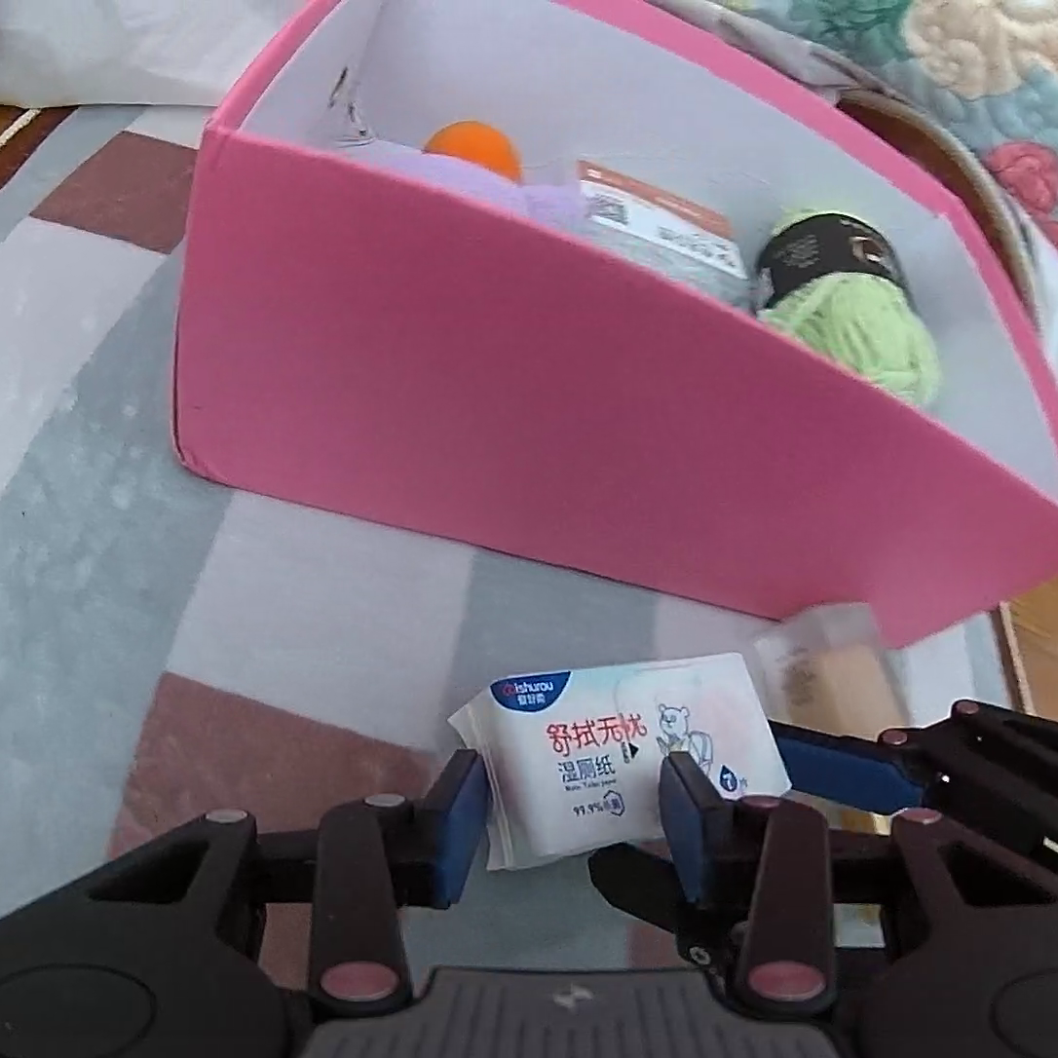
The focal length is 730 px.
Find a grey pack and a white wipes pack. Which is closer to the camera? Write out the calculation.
Grey pack: at (660, 220), depth ≈ 27.5 cm
White wipes pack: at (621, 756), depth ≈ 15.4 cm
Compare the depths: 15.4 < 27.5
Answer: white wipes pack
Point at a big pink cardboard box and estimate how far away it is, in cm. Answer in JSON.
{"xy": [562, 391], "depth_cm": 15.1}
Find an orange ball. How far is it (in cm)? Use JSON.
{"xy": [472, 147], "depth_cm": 23.9}
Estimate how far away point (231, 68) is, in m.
0.225
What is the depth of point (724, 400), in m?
0.152
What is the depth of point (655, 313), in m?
0.130
